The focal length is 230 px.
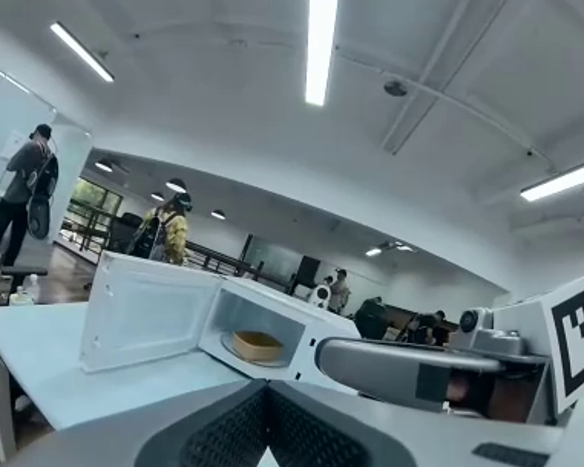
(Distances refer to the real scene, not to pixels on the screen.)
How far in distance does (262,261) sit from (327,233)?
149.7 cm

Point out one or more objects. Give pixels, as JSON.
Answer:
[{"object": "container", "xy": [256, 342]}]

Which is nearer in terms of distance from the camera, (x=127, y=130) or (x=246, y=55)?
(x=246, y=55)

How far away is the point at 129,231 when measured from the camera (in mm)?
2422

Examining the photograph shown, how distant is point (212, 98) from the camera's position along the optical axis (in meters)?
3.67

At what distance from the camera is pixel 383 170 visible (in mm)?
3426

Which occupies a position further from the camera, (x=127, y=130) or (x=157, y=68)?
(x=127, y=130)

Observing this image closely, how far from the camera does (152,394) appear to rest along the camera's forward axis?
0.35 metres

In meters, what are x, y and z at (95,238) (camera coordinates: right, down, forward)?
(-3.896, -0.020, 3.693)

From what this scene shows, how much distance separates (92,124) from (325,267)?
5.58 metres

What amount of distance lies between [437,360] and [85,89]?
5.52 metres

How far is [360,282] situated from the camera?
4746mm

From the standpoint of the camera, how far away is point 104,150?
3.68 m

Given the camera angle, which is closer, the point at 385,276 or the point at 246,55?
the point at 246,55

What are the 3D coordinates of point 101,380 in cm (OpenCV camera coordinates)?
(-37.2, 28.2, 30.7)

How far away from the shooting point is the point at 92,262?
353.0 centimetres

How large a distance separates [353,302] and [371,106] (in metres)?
3.62

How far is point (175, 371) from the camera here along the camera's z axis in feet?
1.54
